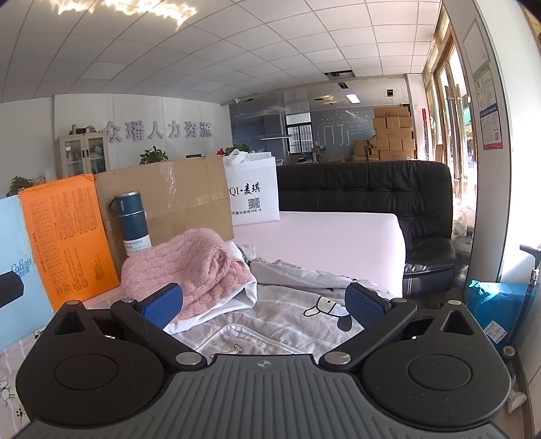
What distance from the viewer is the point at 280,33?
2518 mm

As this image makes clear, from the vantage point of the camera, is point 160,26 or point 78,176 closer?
point 78,176

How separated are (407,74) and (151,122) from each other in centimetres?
503.7

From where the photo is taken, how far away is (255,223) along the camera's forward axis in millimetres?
974

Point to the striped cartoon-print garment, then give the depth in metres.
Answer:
(271, 324), 0.333 metres

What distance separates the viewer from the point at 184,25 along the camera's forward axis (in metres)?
2.011

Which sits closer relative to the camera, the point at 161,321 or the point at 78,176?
the point at 161,321

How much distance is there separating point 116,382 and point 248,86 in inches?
218.60

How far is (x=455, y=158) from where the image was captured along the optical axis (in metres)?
2.479

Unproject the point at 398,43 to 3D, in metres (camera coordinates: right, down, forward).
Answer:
(1.959, -2.615, 2.515)

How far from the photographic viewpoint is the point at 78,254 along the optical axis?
0.462m

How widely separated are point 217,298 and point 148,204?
35.2 centimetres

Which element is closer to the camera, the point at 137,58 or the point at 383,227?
the point at 383,227

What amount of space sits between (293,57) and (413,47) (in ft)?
6.330

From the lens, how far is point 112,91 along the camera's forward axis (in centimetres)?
332.4

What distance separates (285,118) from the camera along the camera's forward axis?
5921 mm

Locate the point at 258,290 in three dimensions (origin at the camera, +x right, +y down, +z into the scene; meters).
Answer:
(-0.006, 0.113, 0.428)

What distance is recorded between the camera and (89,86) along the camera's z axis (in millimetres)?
2812
